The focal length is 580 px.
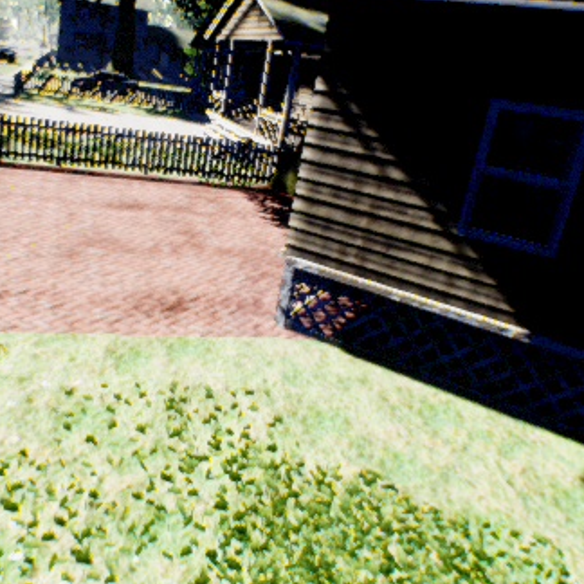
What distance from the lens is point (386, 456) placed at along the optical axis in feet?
20.4

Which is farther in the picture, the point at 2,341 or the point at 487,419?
the point at 487,419

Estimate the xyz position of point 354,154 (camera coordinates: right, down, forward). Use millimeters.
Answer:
(759, -1782, 7348)

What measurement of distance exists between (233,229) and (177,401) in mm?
6870

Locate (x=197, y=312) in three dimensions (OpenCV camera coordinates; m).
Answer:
(-1.40, 0.27, 8.31)

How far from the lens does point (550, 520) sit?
5917 millimetres

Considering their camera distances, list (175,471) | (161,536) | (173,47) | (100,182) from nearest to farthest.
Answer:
(161,536) < (175,471) < (100,182) < (173,47)

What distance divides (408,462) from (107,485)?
296cm

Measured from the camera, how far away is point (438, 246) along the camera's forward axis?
287 inches

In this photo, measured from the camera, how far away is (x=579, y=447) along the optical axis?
7216mm

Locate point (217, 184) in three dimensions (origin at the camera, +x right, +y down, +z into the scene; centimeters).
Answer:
(-226, -322, 1669)

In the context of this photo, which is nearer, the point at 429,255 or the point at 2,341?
the point at 2,341

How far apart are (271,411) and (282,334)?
1.91 m

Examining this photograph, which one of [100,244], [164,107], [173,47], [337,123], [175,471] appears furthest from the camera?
[173,47]

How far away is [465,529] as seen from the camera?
5.50 meters

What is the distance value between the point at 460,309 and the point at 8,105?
25364mm

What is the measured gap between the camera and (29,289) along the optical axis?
7846 mm

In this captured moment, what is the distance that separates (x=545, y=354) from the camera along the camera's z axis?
23.9 ft

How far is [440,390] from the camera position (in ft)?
25.5

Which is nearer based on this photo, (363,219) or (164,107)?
(363,219)

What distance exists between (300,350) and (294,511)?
9.67 ft

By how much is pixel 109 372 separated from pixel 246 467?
1962 mm

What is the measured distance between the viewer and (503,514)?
582cm
